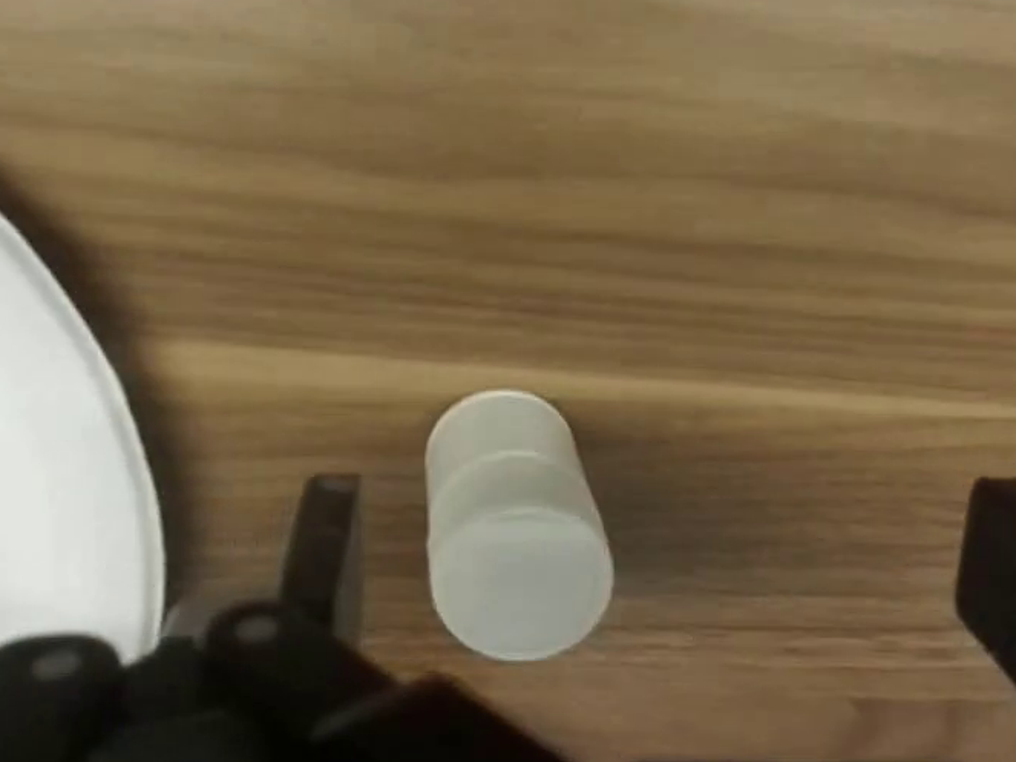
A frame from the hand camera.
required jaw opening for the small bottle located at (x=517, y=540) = 3.1 cm
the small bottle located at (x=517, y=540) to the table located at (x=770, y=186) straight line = 9.1 cm
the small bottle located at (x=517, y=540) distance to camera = 19.3 cm
